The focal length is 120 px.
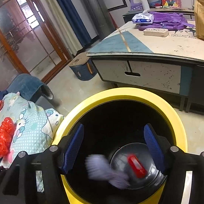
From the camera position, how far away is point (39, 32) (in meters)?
1.568

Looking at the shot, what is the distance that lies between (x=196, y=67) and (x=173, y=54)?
4.53 inches

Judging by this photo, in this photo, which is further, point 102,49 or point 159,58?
point 102,49

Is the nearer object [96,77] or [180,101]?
[180,101]

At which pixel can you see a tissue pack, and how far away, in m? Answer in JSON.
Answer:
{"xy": [143, 17], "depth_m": 0.621}

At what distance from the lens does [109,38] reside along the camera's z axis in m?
0.798

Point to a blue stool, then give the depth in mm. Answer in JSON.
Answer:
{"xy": [82, 67], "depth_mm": 1196}

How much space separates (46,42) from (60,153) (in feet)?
7.336

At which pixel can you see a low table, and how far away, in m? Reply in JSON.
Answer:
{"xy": [162, 48], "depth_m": 0.444}

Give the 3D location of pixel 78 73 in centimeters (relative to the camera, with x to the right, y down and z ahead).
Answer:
(-27.9, -32.2, 129.3)

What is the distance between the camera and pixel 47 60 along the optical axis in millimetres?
1891

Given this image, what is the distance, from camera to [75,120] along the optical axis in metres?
0.278

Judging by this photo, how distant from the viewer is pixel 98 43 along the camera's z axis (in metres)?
0.786

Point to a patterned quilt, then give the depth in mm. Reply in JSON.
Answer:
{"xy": [33, 124], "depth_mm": 229}

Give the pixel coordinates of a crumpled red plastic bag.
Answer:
(2,137)

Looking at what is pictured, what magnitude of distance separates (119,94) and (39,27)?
2.161 meters

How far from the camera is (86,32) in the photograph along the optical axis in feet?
6.173

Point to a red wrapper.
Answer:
(136, 165)

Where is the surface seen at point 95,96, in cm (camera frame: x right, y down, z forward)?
(-1.5, -1.4, 28.3)

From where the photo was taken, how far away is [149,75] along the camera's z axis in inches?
22.78

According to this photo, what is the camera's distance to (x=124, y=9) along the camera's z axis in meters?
1.612

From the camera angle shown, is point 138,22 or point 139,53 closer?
point 139,53

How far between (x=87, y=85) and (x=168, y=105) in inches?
44.97
